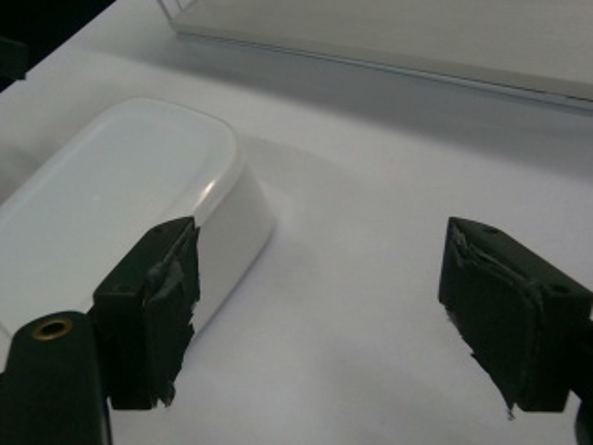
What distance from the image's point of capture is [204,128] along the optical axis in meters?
0.185

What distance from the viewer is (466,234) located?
89 mm

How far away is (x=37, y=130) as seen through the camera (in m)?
0.370

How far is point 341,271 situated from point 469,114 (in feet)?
0.381

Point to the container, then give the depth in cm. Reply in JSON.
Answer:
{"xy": [108, 195], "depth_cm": 18.4}

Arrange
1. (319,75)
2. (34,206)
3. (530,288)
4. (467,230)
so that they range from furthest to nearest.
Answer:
(319,75) → (34,206) → (467,230) → (530,288)

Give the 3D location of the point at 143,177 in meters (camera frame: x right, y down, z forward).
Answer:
(-0.070, -0.021, 0.183)

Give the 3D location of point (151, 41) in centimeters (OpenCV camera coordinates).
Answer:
(-14.6, -18.1, 39.7)

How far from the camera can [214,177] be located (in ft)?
0.554

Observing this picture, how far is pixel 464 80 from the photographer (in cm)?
23.7

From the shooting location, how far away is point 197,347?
0.200 meters

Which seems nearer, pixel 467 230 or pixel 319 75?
pixel 467 230

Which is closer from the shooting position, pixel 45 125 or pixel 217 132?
pixel 217 132

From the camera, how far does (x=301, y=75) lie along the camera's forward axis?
29.6cm

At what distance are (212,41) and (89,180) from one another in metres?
0.222

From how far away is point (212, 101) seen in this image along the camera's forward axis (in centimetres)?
31.1

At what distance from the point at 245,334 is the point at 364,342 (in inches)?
2.28

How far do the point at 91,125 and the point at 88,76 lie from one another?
0.734 ft
